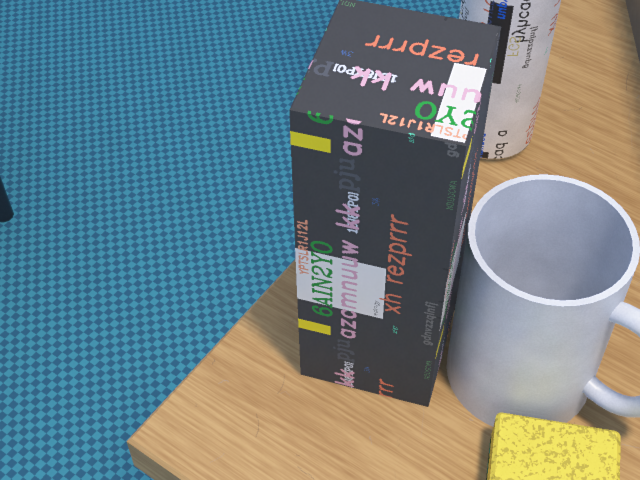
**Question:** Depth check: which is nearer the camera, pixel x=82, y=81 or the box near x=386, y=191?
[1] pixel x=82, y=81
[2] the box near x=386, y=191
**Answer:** [2] the box near x=386, y=191

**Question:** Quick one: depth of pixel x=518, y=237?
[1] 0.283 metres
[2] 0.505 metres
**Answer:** [2] 0.505 metres

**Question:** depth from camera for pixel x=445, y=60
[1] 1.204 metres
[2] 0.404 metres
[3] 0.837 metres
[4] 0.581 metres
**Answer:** [2] 0.404 metres

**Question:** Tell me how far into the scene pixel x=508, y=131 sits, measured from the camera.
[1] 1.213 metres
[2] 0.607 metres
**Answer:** [2] 0.607 metres

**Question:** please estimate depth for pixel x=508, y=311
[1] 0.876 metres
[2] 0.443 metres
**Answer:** [2] 0.443 metres

